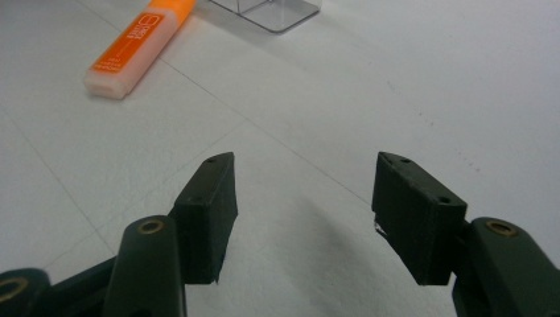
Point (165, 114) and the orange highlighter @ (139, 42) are 0.055 m apart.
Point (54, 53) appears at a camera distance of 0.203 m.
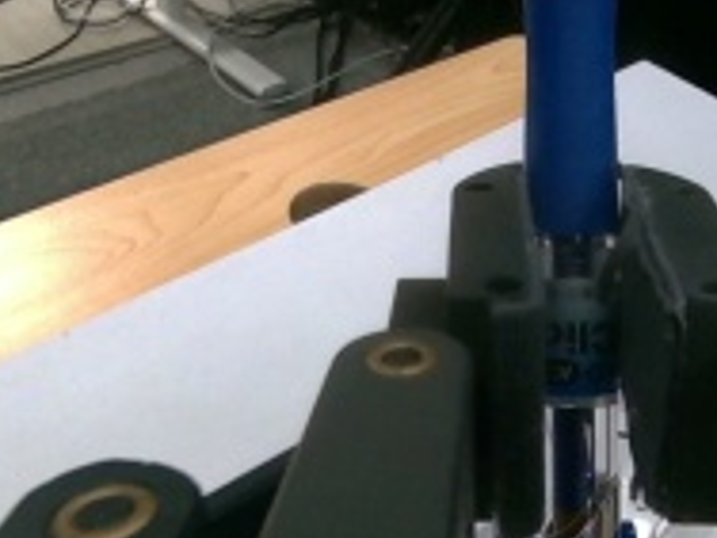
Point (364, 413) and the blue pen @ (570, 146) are 0.046 m apart.
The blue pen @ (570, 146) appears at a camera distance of 0.099 m.
